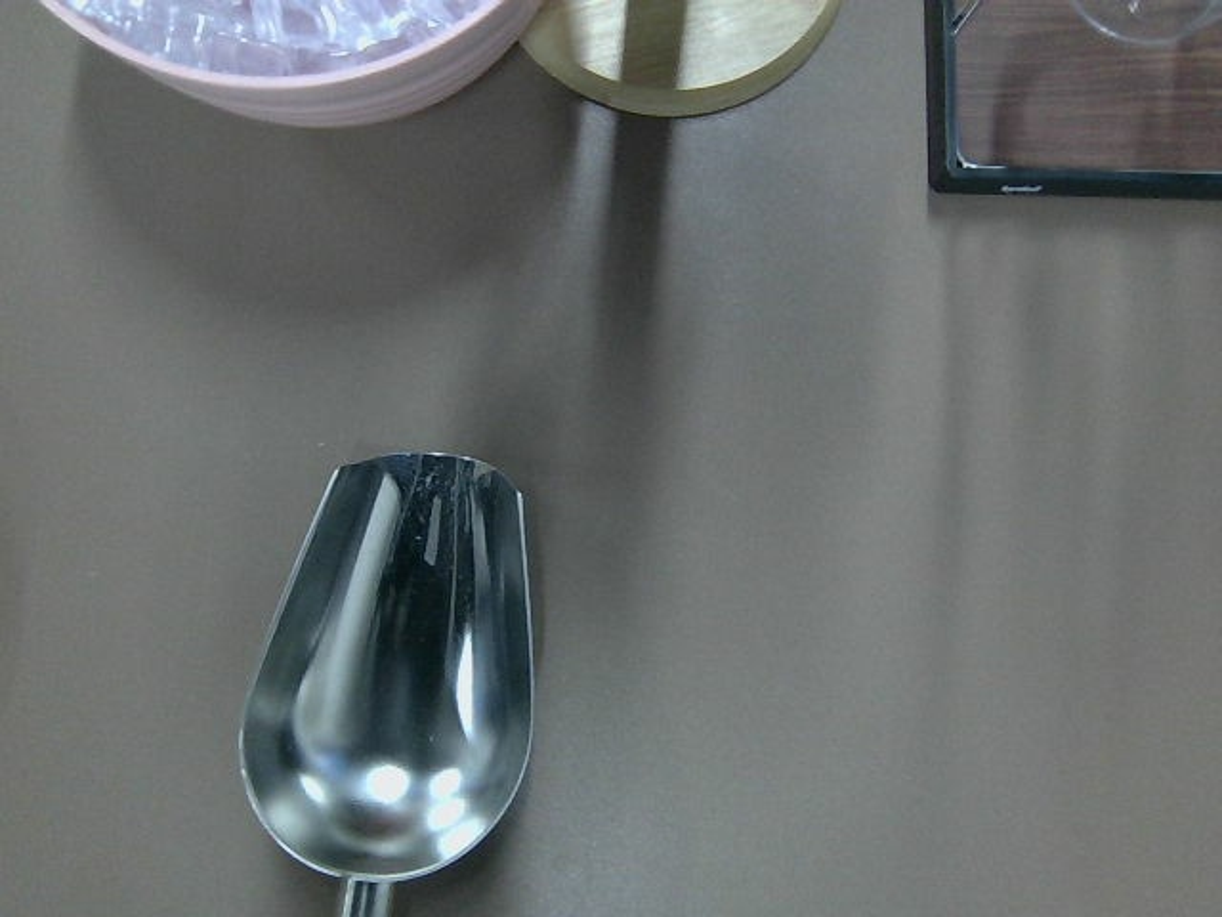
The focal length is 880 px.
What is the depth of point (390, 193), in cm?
35.3
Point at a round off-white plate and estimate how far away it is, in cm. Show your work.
Position in the image: (673, 58)
Edges: (533, 58), (806, 58)
Size in pixels = 806 - 533 = 273 px
Physical size: about 11.1 cm
Depth = focal length * physical size / size in pixels = 880 * 11.1 / 273 = 35.8 cm
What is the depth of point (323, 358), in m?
0.347
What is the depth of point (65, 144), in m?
0.352
